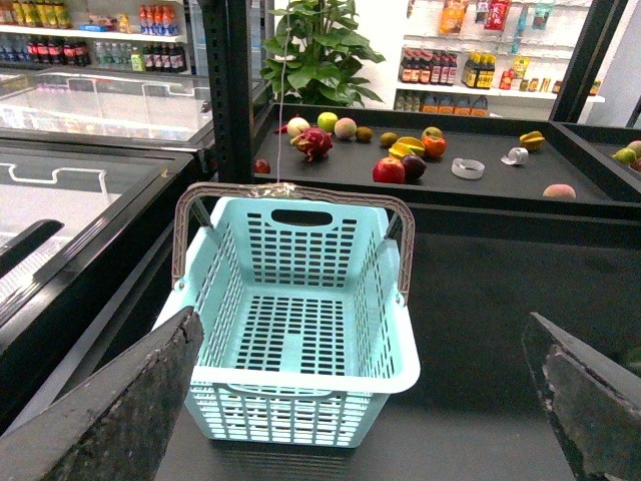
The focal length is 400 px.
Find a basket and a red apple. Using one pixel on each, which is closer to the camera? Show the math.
Basket: pixel (292, 278), depth ≈ 78.0 cm
Red apple: pixel (388, 170), depth ≈ 119.2 cm
Compare the depths: 78.0 < 119.2
Closer to the camera: basket
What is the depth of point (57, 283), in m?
0.54
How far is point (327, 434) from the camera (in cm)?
49.5
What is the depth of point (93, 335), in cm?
58.4
